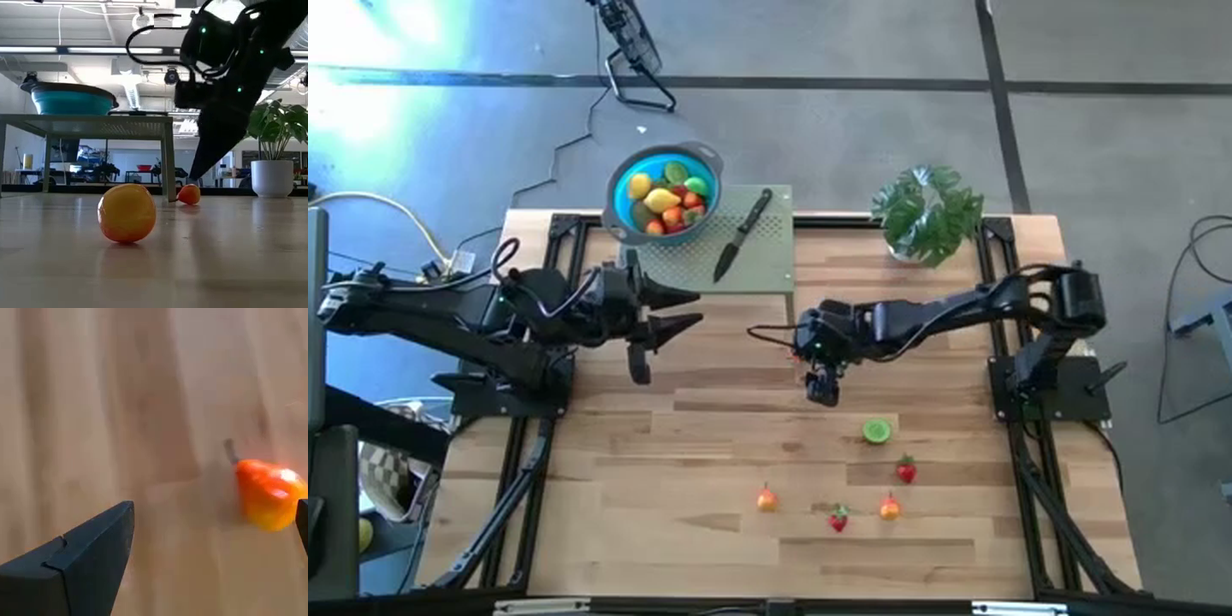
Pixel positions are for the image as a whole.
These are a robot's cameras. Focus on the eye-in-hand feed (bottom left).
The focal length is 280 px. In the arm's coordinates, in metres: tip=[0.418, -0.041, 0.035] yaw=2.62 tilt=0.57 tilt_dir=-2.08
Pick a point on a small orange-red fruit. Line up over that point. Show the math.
Small orange-red fruit: at (270, 495)
Where the gripper would land: (214, 511)
Error right in the image ≈ 0.023 m
Error up in the image ≈ 0.006 m
Image right, in the arm's axes = (cos(yaw), sin(yaw)) = (cos(2.62), sin(2.62)) = (-0.867, 0.498)
Image up, in the arm's axes = (-sin(yaw), cos(yaw)) = (-0.498, -0.867)
Move = error right × image right + error up × image up = 0.023 × (-0.867, 0.498) + 0.006 × (-0.498, -0.867) = (-0.023, 0.006) m
New position = tip + move = (0.418, -0.041) + (-0.023, 0.006) = (0.395, -0.035) m
Length of the move = √((-0.023)² + 0.006²) = 0.024 m
Lined up to begin with (within 0.02 m)? 0.024 ≥ 0.02, so no
